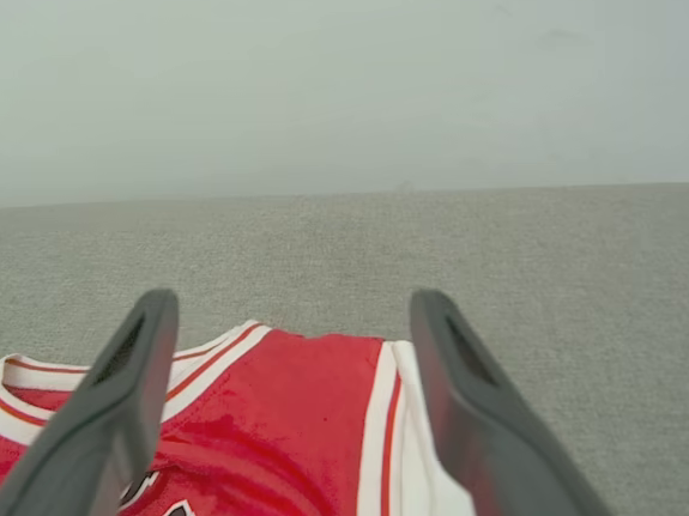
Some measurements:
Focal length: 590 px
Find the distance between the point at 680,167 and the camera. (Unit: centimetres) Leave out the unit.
64.9
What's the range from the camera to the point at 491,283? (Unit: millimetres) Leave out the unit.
366
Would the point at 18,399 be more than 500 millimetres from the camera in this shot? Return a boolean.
false
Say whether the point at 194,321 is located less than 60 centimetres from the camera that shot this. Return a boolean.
true
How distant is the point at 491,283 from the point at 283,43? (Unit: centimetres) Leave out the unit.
35.6
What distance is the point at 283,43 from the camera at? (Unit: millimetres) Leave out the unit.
589
